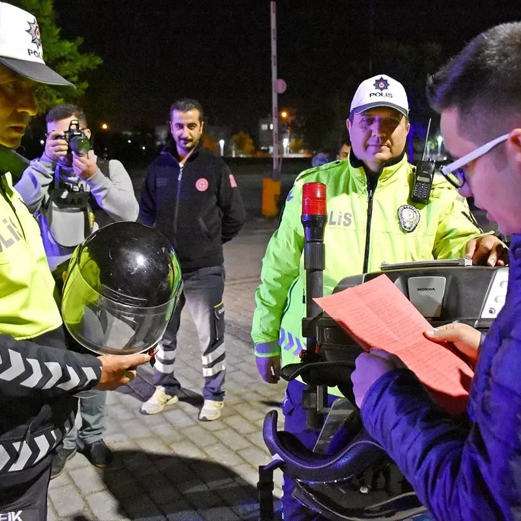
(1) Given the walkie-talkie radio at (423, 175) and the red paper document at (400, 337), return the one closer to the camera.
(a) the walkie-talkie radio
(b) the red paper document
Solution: b
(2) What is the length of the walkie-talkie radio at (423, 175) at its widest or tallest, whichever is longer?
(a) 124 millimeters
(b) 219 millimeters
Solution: b
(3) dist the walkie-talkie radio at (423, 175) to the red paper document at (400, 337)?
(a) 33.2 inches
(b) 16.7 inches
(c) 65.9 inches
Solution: a
